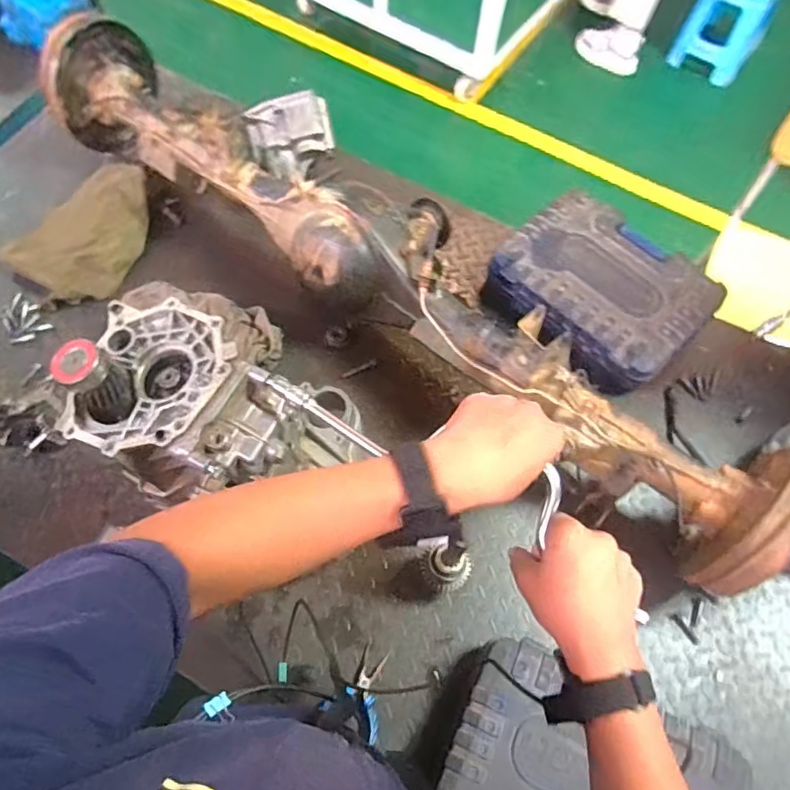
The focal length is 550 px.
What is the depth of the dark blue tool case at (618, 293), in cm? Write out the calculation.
Edges: (517, 231), (682, 351)
Real size: about 38.3 cm
Size in pixels = sqrt((682 - 517)^2 + (351 - 231)^2) = 204 px
Distance from the camera = focal length * real size / size in pixels = 550 * 38.3 / 204 = 103.3 cm
